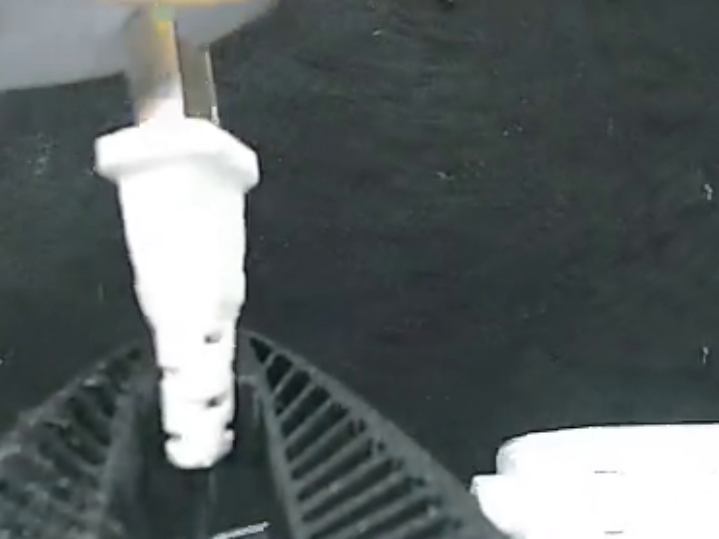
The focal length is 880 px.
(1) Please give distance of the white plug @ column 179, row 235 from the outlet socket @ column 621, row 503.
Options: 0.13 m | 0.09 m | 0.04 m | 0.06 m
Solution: 0.13 m
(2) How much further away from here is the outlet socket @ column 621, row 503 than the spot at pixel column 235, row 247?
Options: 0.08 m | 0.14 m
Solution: 0.08 m
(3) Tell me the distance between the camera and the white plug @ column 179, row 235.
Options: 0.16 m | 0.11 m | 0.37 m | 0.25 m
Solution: 0.11 m
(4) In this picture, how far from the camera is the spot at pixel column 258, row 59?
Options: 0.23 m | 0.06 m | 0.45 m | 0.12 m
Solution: 0.23 m
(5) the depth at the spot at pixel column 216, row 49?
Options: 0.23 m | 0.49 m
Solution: 0.23 m
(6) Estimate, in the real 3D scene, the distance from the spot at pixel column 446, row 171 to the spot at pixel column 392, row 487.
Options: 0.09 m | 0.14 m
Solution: 0.14 m
